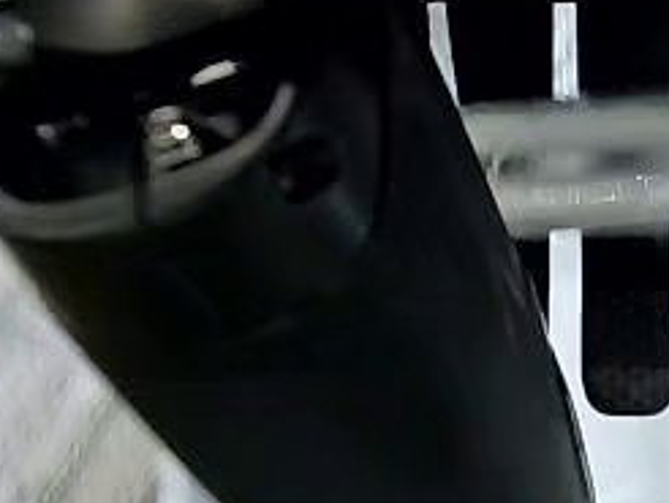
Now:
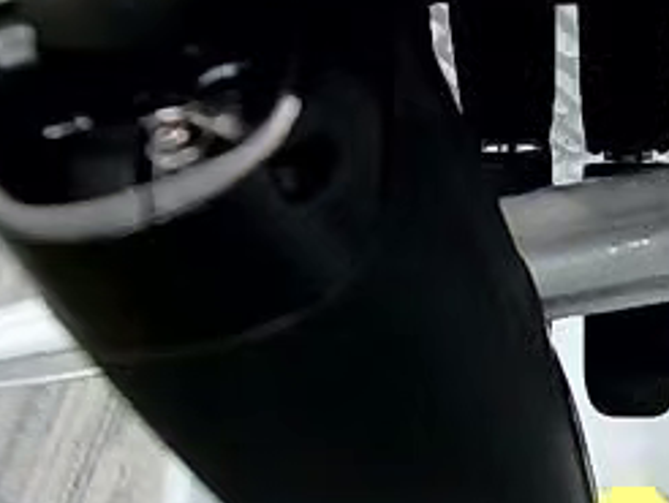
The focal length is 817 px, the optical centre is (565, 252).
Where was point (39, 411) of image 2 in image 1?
hidden
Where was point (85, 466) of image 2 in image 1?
hidden
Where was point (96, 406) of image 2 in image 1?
hidden
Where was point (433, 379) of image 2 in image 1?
on the gripper
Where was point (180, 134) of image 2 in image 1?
on the gripper
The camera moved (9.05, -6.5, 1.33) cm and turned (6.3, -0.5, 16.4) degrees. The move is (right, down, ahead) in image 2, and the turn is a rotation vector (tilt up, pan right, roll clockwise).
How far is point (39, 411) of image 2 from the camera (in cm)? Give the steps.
Match in image 1: hidden, so can't triangulate
Depth ≈ 78.5 cm
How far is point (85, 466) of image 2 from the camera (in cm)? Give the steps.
Match in image 1: hidden, so can't triangulate
Depth ≈ 74.5 cm
